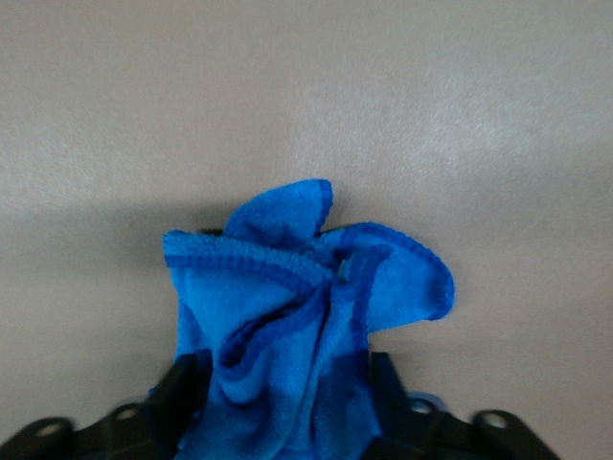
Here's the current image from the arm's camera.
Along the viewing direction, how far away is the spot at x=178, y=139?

0.144 m.

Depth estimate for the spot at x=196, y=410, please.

0.143 m.

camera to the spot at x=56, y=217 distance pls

0.149 m.

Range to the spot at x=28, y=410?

0.160 m.

